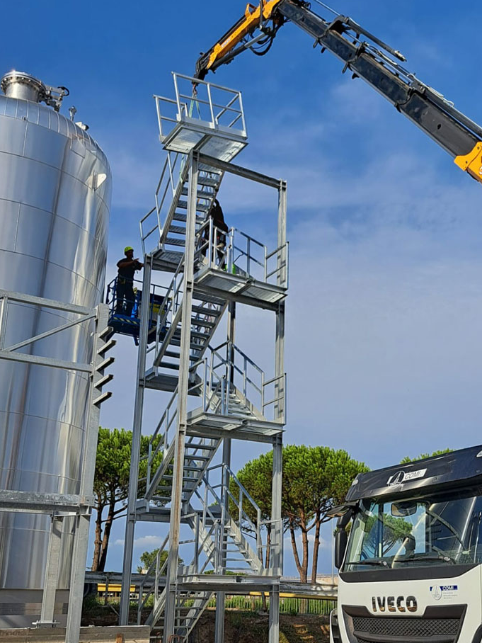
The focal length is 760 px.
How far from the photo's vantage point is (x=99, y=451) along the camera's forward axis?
119 ft

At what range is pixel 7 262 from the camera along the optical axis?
17.1 metres

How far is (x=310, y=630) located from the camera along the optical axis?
2466cm

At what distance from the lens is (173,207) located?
68.7 ft

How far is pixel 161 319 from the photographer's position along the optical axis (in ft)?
71.0

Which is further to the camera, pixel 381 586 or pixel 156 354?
pixel 156 354

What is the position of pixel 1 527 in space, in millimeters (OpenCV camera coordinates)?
(-4908, 4240, 15675)

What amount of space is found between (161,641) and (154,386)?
7071 millimetres

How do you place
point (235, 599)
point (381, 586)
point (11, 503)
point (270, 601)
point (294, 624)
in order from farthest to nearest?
point (235, 599) → point (294, 624) → point (270, 601) → point (11, 503) → point (381, 586)

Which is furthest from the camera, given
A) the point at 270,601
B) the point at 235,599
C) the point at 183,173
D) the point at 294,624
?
the point at 235,599

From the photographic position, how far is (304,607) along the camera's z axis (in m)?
29.0

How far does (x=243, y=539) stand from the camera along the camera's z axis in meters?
17.7

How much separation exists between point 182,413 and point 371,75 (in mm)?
8382

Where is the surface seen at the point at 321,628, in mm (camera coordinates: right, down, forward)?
(2736, 10486, 24904)

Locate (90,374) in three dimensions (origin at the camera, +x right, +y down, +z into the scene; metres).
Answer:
(-2.40, 0.88, 12.38)

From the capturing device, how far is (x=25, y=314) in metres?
16.8

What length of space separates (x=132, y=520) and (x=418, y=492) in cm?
1453

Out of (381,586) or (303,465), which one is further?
(303,465)

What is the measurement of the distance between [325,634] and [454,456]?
67.2ft

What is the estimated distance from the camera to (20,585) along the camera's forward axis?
1556cm

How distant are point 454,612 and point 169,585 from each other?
454 inches

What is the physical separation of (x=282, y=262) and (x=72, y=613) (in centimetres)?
1106

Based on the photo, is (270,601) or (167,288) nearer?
(270,601)
